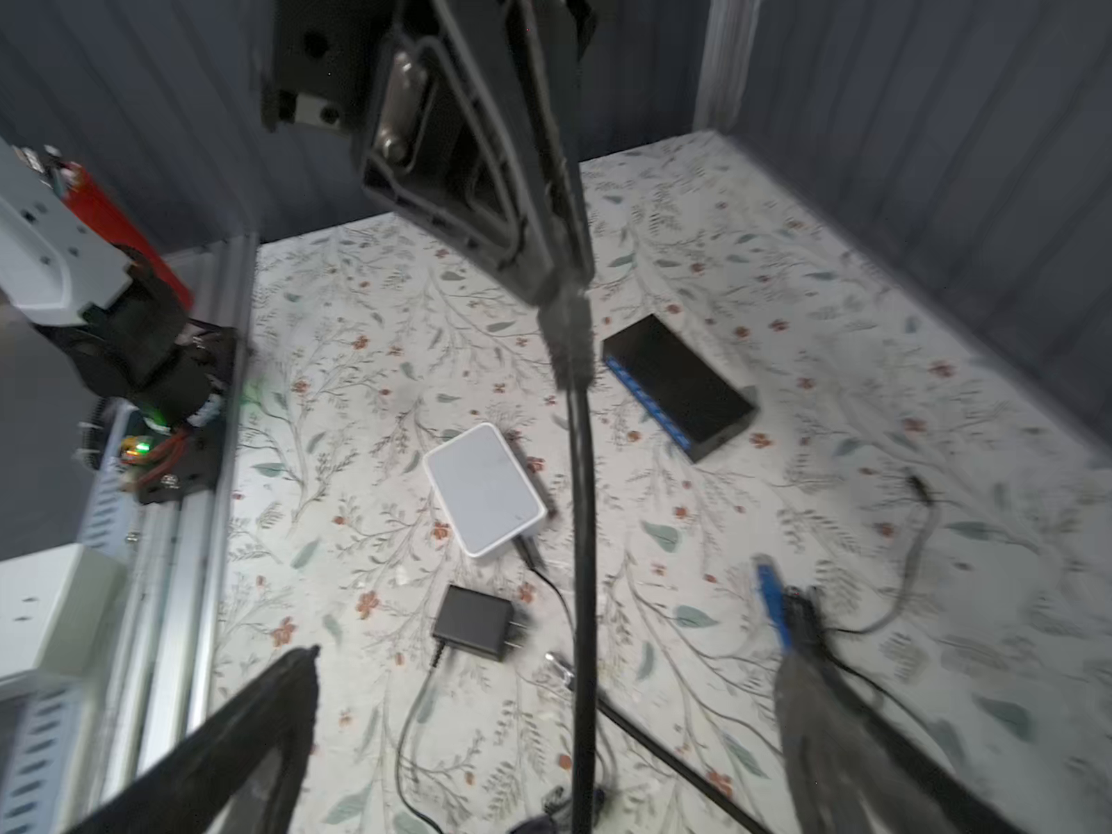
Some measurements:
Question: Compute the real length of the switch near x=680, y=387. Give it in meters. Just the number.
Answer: 0.144

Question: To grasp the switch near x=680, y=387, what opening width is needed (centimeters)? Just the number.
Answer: 7.1

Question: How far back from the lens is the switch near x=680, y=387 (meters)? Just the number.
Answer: 0.422

